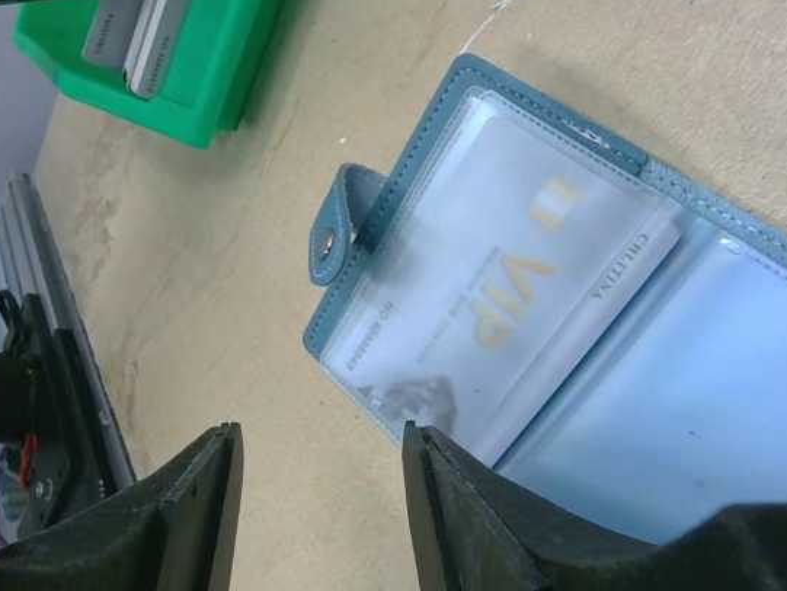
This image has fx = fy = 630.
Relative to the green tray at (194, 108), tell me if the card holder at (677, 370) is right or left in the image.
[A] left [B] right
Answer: B
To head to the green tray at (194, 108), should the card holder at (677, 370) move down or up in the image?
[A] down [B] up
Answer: B
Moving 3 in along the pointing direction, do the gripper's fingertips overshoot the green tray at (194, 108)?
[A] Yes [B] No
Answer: B
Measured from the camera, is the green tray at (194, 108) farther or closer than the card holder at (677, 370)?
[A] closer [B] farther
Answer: B
